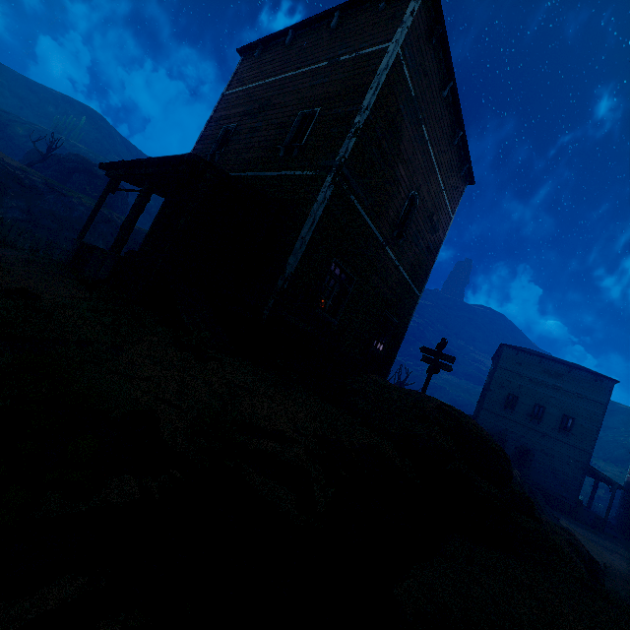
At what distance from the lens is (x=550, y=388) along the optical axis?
26.6 m

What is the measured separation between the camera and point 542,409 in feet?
86.9

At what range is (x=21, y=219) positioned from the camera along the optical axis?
70.1 feet

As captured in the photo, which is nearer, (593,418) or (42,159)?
(593,418)

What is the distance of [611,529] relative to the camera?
27297 mm

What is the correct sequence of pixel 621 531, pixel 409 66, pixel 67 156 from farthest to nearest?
pixel 67 156, pixel 621 531, pixel 409 66

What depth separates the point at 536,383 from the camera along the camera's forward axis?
88.7 ft

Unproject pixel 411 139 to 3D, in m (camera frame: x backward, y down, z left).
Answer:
(-10.08, -5.62, -3.10)

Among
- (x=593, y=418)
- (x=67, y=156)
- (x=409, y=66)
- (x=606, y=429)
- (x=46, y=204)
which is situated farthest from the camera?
(x=606, y=429)

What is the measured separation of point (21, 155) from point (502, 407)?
72020 millimetres

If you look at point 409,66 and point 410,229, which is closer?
point 409,66

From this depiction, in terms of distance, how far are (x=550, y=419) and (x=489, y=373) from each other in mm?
7624

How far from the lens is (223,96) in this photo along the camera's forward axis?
1303cm

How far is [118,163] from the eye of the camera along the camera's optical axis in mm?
10102

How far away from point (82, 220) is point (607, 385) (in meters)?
43.4

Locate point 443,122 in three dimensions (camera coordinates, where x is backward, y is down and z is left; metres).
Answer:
(-11.42, -6.98, -4.66)

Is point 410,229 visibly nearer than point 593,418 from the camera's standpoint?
Yes

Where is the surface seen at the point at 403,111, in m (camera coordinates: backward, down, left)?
(-9.31, -6.01, -2.60)

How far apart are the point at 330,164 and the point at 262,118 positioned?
14.7ft

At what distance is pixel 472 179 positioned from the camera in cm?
1456

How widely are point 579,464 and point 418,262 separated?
79.4ft

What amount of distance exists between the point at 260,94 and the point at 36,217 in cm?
2080

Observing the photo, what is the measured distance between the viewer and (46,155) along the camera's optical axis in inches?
1134
